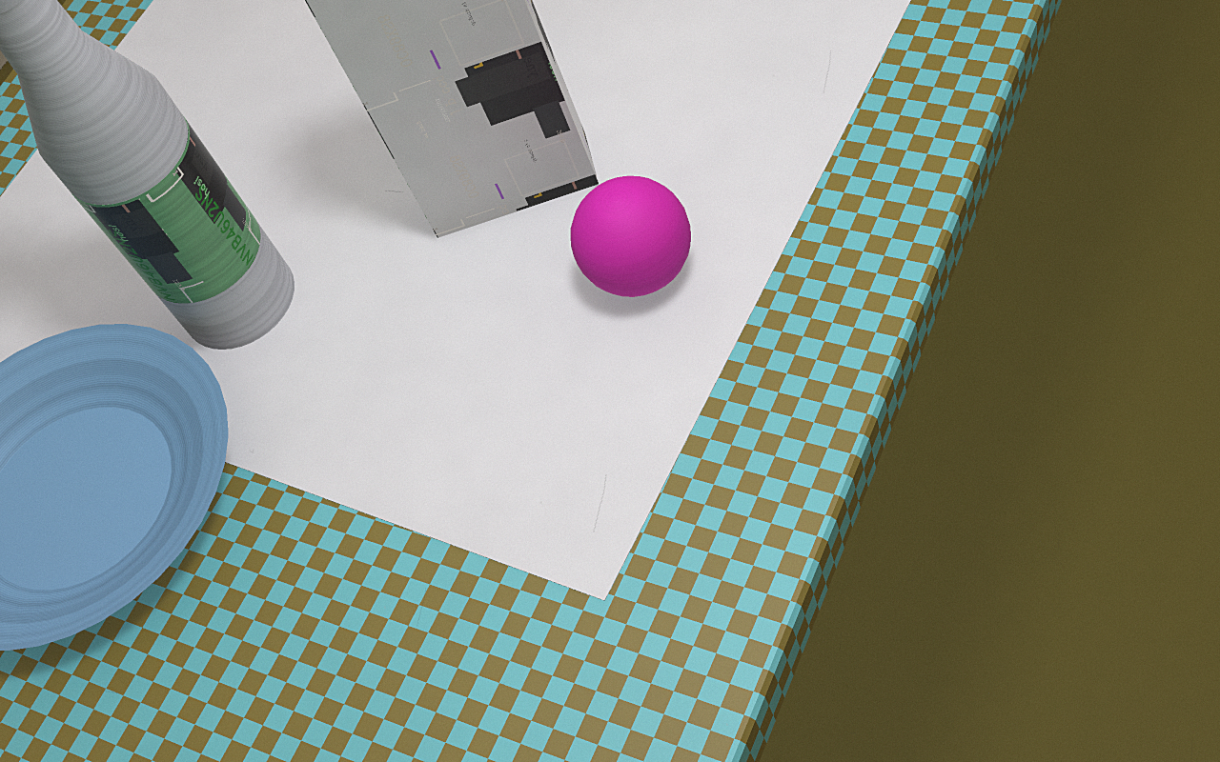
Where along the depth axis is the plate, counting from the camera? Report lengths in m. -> About 0.755 meters from the camera.
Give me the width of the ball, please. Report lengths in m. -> I'd say 0.053 meters.
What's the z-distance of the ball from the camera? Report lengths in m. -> I'd say 0.692 meters.
